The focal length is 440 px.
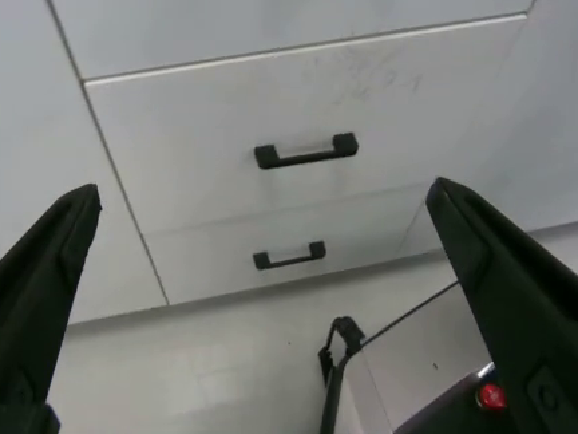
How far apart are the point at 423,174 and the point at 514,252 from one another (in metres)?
0.464

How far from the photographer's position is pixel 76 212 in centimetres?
10.8

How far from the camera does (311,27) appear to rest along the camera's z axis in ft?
1.127

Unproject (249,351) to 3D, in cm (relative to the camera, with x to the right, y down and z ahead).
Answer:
(-6.4, 21.7, 69.5)

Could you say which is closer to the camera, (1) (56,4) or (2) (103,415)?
(1) (56,4)

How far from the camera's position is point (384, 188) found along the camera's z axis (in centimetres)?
54.8

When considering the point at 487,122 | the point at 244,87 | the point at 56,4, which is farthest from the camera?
the point at 487,122

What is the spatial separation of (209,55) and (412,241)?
45.9 cm

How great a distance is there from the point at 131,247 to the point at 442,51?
37.0 cm

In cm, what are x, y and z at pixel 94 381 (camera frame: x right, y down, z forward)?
(-30.2, 25.6, 64.2)

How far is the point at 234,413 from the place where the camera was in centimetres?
65.9

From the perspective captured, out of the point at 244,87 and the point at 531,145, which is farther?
the point at 531,145

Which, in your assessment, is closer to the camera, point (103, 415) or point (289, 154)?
point (289, 154)

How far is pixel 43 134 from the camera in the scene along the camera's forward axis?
334 millimetres

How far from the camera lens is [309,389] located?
0.689 meters

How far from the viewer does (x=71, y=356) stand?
65.6cm

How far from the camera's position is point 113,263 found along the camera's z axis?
1.621ft

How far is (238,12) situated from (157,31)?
0.197ft

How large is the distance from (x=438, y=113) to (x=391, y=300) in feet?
1.266

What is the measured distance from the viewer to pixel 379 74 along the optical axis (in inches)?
15.87

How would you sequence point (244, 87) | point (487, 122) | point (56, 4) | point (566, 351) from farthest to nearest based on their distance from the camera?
point (487, 122) → point (244, 87) → point (56, 4) → point (566, 351)

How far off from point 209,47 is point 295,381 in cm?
53.4

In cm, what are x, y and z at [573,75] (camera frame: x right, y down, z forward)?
(29.0, -14.5, 48.6)
